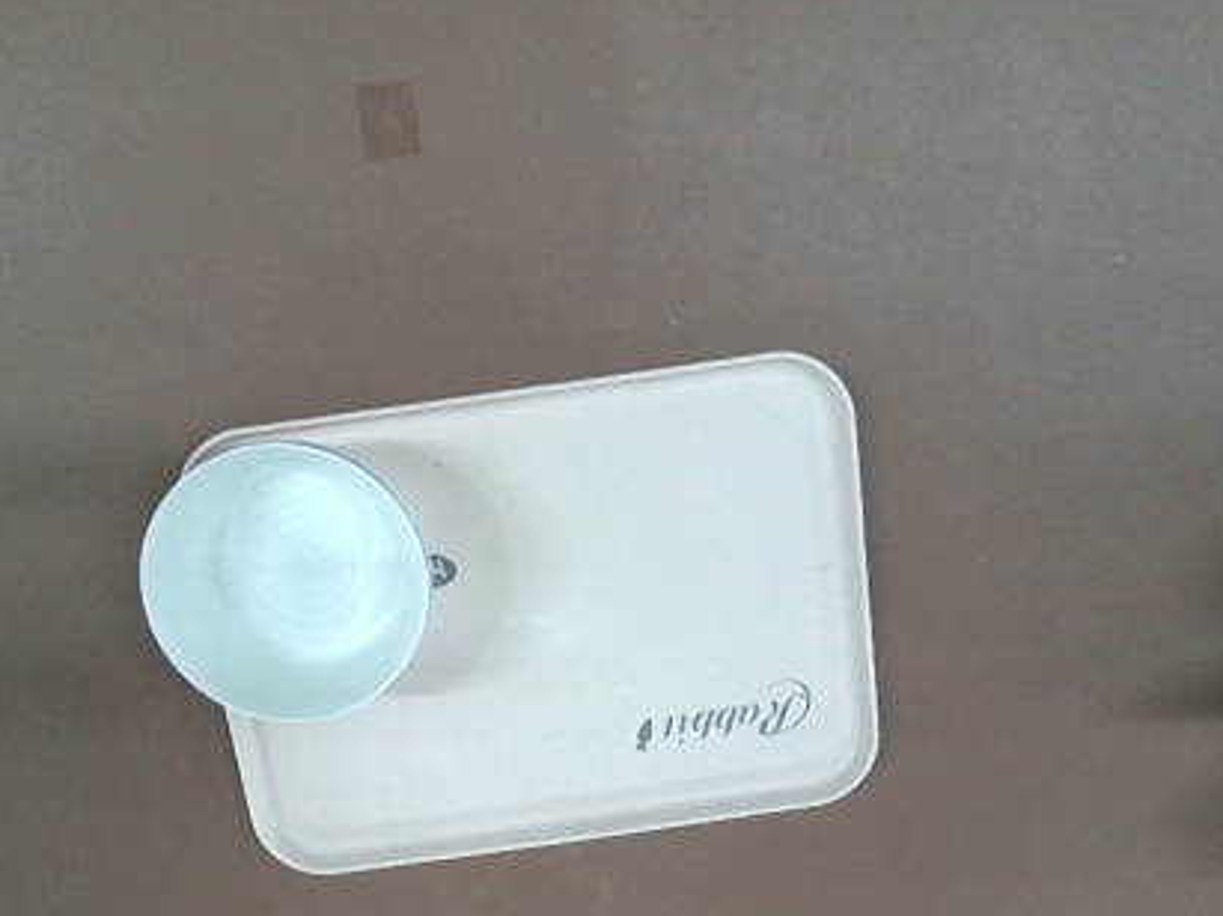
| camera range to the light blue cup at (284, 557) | 52 centimeters |
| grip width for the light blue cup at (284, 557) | 12 centimeters |
